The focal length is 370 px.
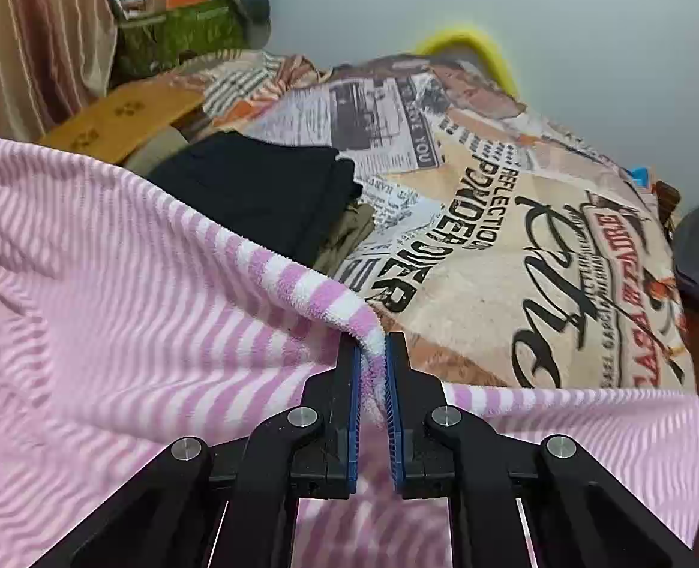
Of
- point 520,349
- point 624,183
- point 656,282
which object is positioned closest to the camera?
point 520,349

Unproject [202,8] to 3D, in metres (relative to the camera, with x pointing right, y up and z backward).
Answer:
(-0.601, 1.064, -1.075)

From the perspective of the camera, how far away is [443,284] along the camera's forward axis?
300mm

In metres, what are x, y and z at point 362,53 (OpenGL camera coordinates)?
(0.044, 0.963, -1.336)

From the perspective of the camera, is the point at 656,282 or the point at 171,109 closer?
the point at 656,282

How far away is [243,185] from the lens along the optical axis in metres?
0.367

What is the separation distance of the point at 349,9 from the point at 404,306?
1.459 metres

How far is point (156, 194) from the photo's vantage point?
0.505 ft

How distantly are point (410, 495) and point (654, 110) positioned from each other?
5.037ft

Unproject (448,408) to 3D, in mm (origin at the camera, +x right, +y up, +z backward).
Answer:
(22, -29, -79)

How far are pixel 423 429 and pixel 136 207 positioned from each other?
0.161m

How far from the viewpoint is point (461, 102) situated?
54.4cm

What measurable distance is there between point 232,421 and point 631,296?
1.269ft

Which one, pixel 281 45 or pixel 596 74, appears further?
pixel 281 45

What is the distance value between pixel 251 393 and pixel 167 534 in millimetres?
85

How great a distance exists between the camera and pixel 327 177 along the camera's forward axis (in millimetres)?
379

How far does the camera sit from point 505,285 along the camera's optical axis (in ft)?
0.995

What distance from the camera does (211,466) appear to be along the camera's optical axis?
6.8cm

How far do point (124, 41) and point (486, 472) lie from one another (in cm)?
191.1

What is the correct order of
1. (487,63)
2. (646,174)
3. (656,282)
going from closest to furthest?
1. (656,282)
2. (646,174)
3. (487,63)

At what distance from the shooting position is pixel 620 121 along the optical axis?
101.1cm

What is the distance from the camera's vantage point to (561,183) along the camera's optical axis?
1.497 feet

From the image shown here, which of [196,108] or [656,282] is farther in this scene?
[196,108]
